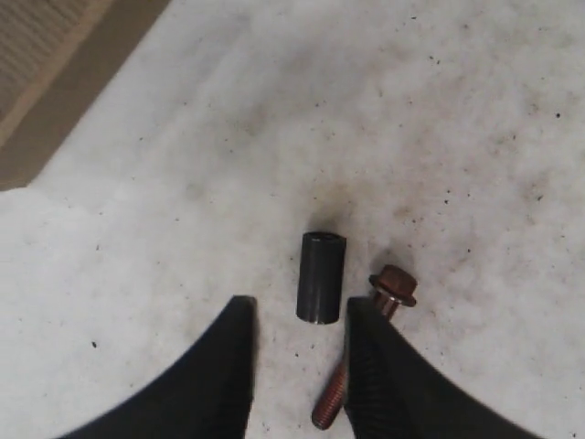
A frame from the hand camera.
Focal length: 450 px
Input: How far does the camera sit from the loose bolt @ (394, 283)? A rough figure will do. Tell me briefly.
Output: From the lens, the loose bolt @ (394, 283) is about 18 cm away.
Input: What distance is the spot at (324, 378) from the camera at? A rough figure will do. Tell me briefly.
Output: Seen from the camera, the spot at (324, 378) lies at a depth of 20 cm.
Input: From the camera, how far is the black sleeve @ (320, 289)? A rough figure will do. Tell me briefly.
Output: The distance between the lens and the black sleeve @ (320, 289) is 18 cm.
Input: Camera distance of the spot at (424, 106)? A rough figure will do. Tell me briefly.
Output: The z-distance from the camera to the spot at (424, 106) is 18 cm.
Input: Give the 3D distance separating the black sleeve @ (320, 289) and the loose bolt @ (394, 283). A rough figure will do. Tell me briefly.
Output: The 3D distance between the black sleeve @ (320, 289) and the loose bolt @ (394, 283) comes to 3 cm.
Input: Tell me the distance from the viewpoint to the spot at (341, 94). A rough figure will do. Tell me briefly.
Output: The spot at (341, 94) is at a depth of 18 cm.
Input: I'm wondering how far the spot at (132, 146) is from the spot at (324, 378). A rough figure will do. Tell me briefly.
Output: The 3D distance between the spot at (324, 378) and the spot at (132, 146) comes to 13 cm.
